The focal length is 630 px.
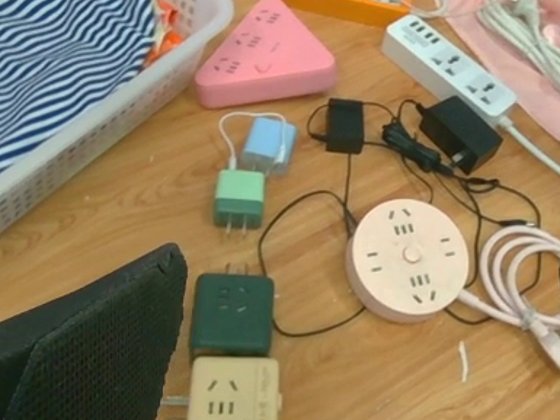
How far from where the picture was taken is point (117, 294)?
114 millimetres

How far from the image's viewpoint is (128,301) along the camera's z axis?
11.9cm

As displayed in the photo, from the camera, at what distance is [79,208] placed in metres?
0.558

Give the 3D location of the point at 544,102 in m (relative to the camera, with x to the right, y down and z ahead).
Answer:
(0.294, -0.119, 0.660)

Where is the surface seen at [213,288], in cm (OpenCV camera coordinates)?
(-4.6, 5.6, 46.7)

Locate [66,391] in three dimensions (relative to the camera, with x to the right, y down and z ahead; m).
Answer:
(-0.030, 0.026, 0.098)

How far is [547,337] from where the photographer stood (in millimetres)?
493

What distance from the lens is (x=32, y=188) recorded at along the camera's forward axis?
0.509 m

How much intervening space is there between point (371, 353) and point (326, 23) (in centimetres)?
38.1

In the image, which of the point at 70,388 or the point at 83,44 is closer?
the point at 70,388

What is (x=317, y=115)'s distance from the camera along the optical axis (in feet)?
2.065

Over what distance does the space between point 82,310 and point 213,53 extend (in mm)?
583

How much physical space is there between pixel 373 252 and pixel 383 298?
1.52 inches

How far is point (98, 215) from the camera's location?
555mm

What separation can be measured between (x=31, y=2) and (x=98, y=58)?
0.097 meters

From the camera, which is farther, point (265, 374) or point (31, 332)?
point (265, 374)

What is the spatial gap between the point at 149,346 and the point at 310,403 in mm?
376

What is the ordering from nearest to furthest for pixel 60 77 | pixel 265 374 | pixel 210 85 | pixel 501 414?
pixel 265 374 → pixel 501 414 → pixel 60 77 → pixel 210 85

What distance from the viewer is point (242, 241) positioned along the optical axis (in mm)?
551

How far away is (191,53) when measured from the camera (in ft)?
1.728

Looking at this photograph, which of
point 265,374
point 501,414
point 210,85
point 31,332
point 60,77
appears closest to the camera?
point 31,332

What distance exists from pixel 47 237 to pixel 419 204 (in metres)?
0.307

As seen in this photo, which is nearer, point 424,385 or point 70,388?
point 70,388
